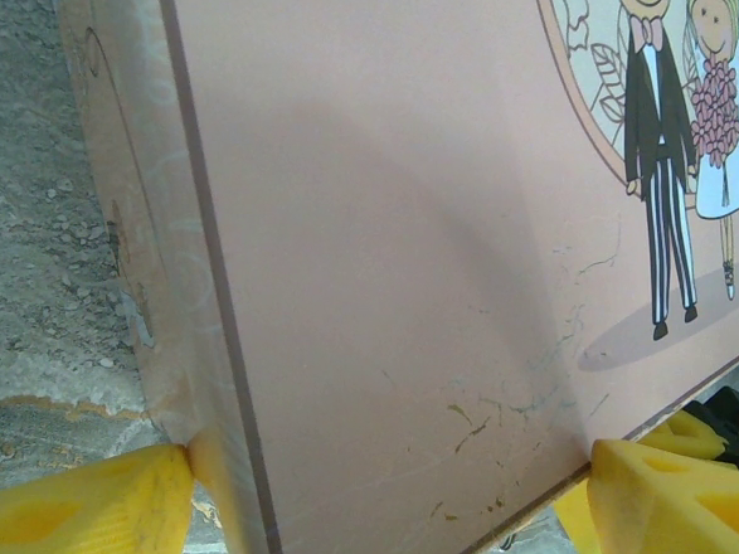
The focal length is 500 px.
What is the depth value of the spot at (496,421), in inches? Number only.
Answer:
3.1
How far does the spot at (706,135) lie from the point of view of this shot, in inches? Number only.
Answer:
4.6
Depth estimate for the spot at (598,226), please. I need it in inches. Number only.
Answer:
3.7
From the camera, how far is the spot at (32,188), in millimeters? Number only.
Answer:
115
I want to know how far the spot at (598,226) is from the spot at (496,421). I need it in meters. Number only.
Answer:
0.043
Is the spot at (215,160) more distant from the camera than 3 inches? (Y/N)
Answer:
N
